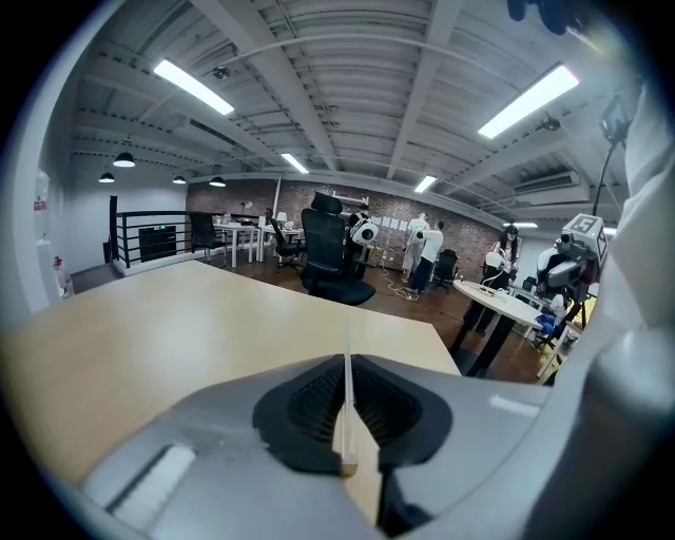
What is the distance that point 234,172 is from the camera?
4.112 m

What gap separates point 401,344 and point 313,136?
330.1 centimetres

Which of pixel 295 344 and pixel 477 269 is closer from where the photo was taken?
pixel 295 344

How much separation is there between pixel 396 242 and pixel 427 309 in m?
2.522

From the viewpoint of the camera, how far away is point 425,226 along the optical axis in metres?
3.206

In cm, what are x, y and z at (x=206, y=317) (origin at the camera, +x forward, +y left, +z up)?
(27.7, 29.1, -9.8)

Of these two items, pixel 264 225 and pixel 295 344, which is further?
pixel 264 225

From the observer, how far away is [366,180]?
4.034m

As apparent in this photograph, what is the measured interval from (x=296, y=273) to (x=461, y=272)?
4.631m

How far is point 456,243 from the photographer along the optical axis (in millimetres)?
4016

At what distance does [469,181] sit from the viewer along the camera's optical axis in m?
2.364

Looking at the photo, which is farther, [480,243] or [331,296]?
[480,243]

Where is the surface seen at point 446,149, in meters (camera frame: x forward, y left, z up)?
(2.074, -1.840, 2.167)

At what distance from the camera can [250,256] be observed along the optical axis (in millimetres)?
3012

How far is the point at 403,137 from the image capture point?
6.263ft

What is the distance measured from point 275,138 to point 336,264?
3.502 m

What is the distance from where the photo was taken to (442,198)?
3770 millimetres
